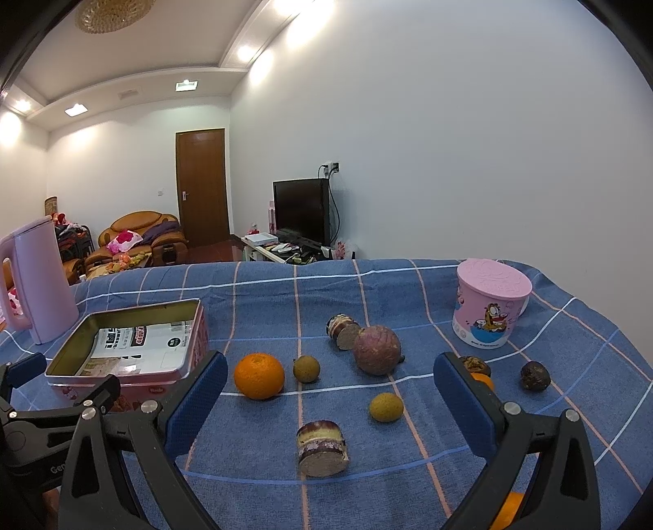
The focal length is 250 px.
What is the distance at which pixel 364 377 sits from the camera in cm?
23.5

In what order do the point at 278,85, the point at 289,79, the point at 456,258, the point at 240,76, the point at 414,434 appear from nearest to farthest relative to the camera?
1. the point at 414,434
2. the point at 456,258
3. the point at 289,79
4. the point at 278,85
5. the point at 240,76

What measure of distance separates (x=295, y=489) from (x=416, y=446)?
9.5 cm

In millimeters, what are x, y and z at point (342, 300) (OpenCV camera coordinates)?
(18, 26, 338)

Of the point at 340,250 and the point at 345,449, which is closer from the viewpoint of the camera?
the point at 345,449

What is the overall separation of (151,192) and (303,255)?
331.6 cm

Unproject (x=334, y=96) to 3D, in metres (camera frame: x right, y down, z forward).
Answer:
(0.039, -1.280, 1.392)

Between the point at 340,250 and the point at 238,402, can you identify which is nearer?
the point at 238,402

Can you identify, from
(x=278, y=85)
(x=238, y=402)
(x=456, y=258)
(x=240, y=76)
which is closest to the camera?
(x=238, y=402)

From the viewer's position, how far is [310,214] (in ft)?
5.526

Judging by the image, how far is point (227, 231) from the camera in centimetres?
415.5

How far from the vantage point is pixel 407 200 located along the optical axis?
3.851 feet

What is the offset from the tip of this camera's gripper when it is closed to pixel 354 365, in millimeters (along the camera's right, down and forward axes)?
(26, 52, 125)

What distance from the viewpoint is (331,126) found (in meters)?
1.505

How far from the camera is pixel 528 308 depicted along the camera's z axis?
0.918ft

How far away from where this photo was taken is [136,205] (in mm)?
3008

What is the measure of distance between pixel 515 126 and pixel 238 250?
3692mm

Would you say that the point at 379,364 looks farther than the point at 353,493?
Yes

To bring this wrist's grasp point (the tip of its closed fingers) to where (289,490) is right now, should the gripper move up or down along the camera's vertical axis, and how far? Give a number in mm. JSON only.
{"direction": "down", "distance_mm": 105}

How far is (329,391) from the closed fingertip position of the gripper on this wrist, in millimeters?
111

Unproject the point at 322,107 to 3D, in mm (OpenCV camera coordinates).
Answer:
(-48, -1277, 1526)

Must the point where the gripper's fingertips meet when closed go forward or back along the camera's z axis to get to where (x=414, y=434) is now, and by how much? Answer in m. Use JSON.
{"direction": "forward", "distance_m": 0.035}

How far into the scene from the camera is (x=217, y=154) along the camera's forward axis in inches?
142.61

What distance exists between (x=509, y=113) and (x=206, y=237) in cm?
436.6

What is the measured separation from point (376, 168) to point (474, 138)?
0.605 m

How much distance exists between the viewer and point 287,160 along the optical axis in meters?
2.091

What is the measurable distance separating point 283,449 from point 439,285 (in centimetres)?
30.0
